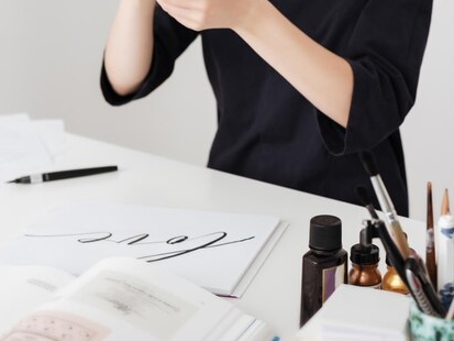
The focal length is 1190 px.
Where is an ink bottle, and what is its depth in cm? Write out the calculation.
Location: (322, 264)
Edge pixels: (303, 323), (331, 216)
Size in pixels = sqrt((331 - 303)**2 + (323 - 216)**2) = 111 px
Physical size ~ 11.0 cm
Distance from the camera = focal length * physical size / size in pixels = 1190 * 11.0 / 111 = 117.9 cm
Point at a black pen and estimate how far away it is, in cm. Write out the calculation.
Location: (63, 175)
Edge pixels: (8, 182), (117, 167)
Size in pixels = sqrt((117 - 8)**2 + (182 - 167)**2) = 110 px
Physical size ~ 14.8 cm
Distance from the camera = focal length * physical size / size in pixels = 1190 * 14.8 / 110 = 160.1 cm
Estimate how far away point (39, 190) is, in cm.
157.5
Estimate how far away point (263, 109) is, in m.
1.722
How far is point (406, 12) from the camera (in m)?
1.577
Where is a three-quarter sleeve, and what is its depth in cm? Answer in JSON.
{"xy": [389, 42], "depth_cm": 155.0}
